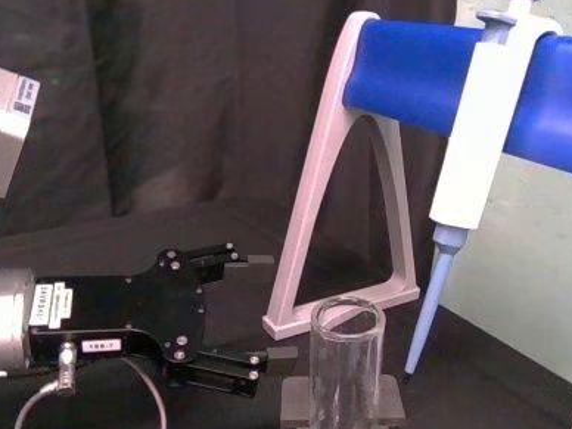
Measure how far the test tube at <345, 372> and the spot at pixel <118, 398> are from each other.
Around 34.6 cm.
Does the spot at pixel <460, 400> sit beyond the 30 cm mark from the camera?
yep
Relative to the camera, is the test tube at <345, 372> farther off than the spot at pixel <443, 6>?
nope
